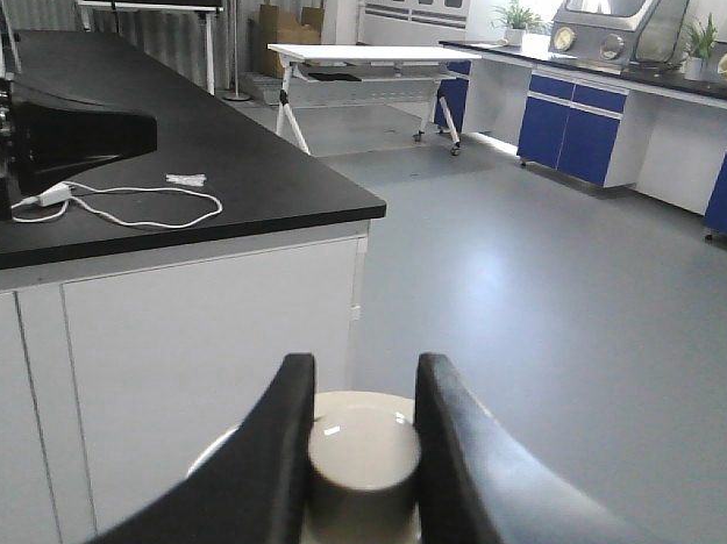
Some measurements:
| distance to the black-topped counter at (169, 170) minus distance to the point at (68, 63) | -0.99 metres |
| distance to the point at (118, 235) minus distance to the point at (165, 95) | -0.91 metres |
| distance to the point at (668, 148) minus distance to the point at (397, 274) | 1.07 metres |
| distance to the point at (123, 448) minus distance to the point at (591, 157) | -2.73 metres |
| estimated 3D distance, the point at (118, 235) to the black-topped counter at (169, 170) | 0.32 metres |
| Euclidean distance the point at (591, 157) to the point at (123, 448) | 3.49 metres |
